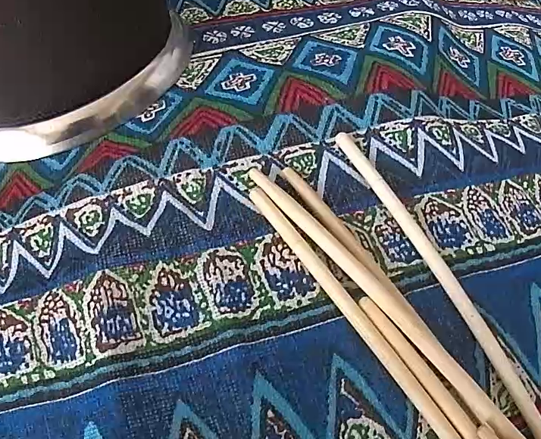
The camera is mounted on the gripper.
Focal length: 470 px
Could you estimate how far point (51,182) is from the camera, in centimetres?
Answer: 15.7
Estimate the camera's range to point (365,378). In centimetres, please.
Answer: 12.0
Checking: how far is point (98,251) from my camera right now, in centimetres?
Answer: 13.9
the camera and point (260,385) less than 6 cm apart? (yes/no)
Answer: No
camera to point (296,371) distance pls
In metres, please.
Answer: 0.121
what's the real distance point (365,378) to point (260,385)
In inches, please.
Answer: 1.1
